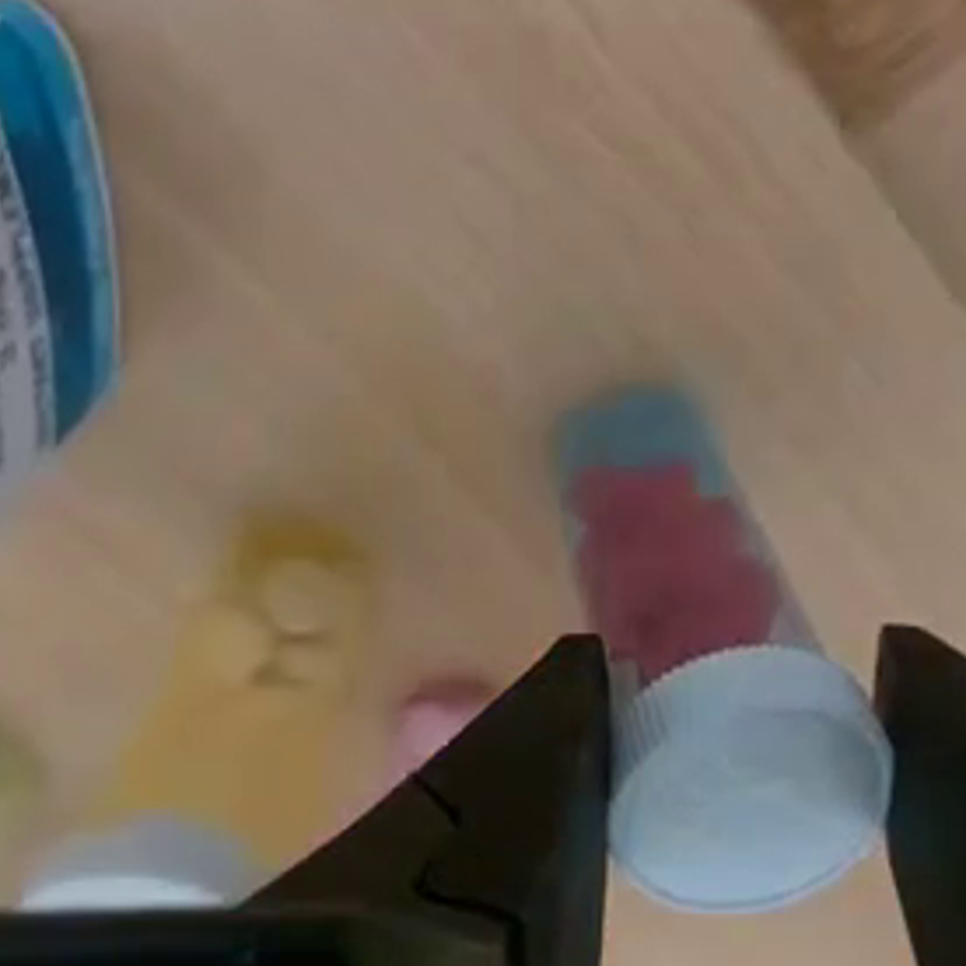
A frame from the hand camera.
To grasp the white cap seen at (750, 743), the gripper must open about 2 cm.
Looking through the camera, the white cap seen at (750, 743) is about 9 cm away.
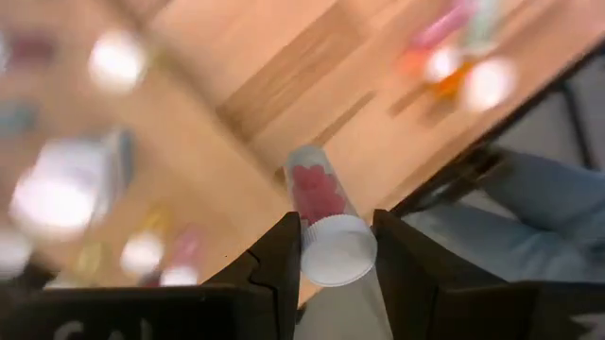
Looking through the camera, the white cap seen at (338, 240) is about 9 cm away.
